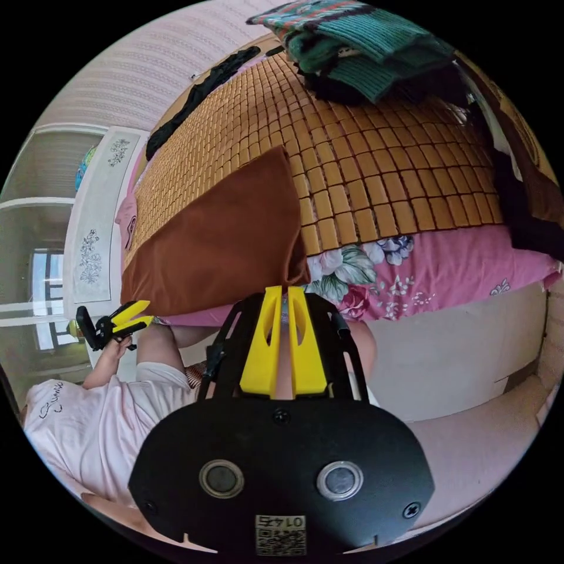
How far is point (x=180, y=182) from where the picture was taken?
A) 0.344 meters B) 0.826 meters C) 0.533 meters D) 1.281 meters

A) 0.344 meters

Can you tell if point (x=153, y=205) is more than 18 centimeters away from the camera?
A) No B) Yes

B) Yes

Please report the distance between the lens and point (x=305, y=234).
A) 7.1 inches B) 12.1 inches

A) 7.1 inches

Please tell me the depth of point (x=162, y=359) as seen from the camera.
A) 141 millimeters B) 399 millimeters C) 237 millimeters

B) 399 millimeters

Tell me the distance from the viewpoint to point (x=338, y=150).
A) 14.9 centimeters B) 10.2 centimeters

A) 14.9 centimeters

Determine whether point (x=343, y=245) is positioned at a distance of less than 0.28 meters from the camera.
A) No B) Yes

B) Yes

